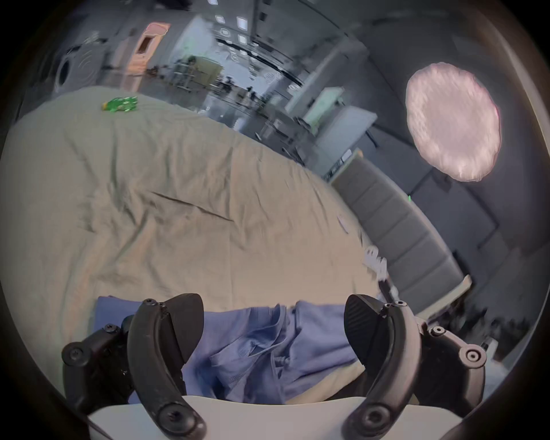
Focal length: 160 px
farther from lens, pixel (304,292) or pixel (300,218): pixel (300,218)
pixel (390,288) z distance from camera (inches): 24.9
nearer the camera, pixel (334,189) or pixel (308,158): pixel (334,189)
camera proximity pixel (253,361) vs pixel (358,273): pixel (253,361)
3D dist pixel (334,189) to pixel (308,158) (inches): 101.7
